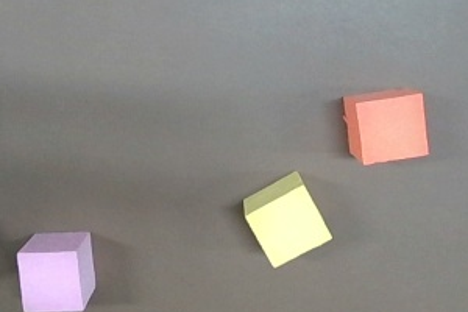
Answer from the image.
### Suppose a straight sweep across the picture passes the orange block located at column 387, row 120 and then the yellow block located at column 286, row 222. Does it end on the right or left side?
Left.

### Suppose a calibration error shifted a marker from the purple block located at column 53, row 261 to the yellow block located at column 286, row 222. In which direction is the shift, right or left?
Right.

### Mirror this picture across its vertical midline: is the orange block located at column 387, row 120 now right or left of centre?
Left.

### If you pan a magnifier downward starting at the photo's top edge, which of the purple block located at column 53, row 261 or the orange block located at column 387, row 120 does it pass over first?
The orange block.

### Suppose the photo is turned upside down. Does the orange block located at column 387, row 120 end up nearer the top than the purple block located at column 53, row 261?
No.

